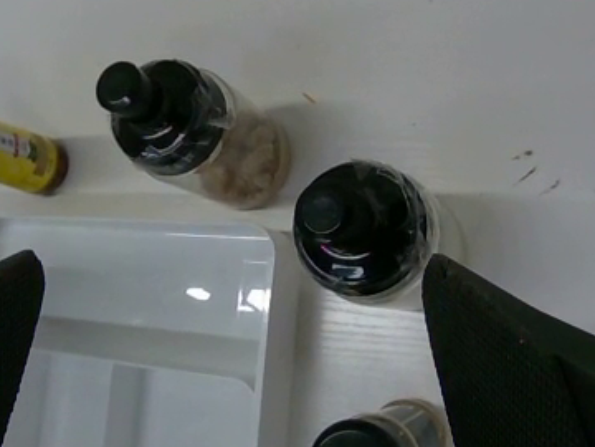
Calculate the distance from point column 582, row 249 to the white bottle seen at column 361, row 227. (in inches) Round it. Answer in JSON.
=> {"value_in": 6}
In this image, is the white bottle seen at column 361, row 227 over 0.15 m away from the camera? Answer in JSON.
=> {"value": true}
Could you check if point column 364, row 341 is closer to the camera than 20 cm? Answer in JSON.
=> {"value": false}
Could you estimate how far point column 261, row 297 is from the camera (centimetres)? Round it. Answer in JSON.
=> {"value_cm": 40}
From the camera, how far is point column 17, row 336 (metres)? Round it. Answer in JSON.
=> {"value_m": 0.13}
